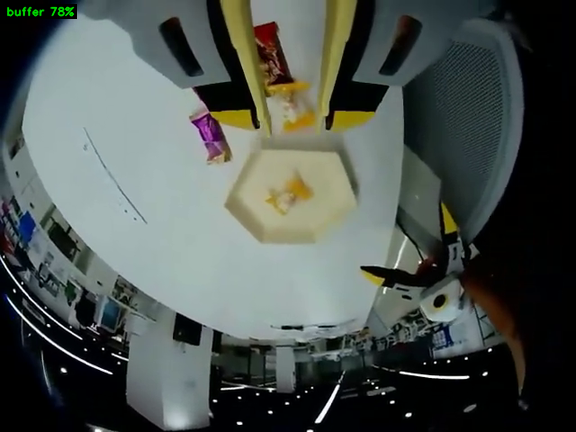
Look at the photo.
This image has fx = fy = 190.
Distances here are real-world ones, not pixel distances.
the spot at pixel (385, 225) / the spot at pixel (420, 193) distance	11 cm
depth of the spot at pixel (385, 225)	40 cm
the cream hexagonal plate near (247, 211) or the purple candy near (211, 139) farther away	The cream hexagonal plate
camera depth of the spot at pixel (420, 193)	32 cm
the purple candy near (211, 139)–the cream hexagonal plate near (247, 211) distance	15 cm
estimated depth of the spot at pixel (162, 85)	18 cm
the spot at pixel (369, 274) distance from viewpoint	29 cm
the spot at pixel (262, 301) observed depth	70 cm
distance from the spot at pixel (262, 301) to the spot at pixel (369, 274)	55 cm
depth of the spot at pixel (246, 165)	26 cm
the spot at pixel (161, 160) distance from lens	27 cm
